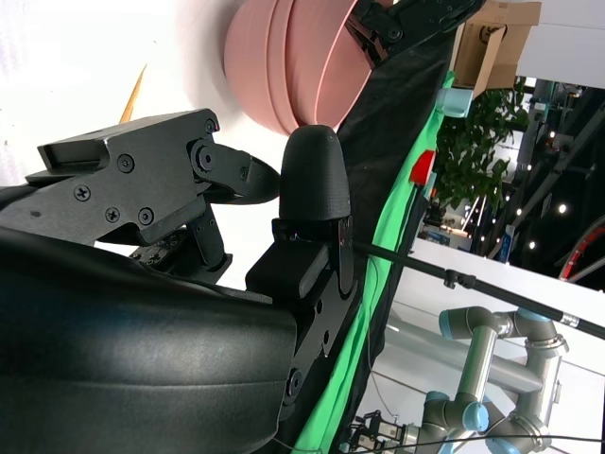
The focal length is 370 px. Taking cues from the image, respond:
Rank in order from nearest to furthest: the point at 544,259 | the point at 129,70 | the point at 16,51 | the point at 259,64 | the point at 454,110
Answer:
the point at 16,51
the point at 129,70
the point at 259,64
the point at 454,110
the point at 544,259

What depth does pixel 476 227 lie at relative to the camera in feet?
15.627

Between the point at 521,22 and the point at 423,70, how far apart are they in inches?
43.16

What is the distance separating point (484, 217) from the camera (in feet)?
15.800

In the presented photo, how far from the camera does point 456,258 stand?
171.8 centimetres

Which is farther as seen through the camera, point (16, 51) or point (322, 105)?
point (322, 105)

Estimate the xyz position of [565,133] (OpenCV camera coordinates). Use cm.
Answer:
(310.6, -113.6, 438.9)

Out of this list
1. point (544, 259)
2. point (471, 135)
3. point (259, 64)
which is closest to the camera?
point (259, 64)

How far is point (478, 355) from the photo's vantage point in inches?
54.46

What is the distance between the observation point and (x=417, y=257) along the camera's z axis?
1.731 meters

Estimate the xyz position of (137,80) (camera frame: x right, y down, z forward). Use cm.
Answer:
(-10.4, -9.2, 23.0)

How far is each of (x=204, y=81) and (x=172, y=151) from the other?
229 mm

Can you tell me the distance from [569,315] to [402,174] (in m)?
0.472

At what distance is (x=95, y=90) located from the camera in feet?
0.671

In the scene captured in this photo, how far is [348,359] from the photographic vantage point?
2.899 ft

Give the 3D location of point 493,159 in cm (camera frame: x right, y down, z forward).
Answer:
(180.6, -66.8, 354.3)

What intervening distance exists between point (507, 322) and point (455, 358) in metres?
0.469

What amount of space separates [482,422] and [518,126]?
3.231 metres

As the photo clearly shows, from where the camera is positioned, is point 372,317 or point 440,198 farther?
point 440,198

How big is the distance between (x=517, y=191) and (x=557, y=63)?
306.2cm

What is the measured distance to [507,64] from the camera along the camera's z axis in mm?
1906

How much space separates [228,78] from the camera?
1.029ft

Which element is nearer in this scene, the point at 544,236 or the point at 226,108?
the point at 226,108
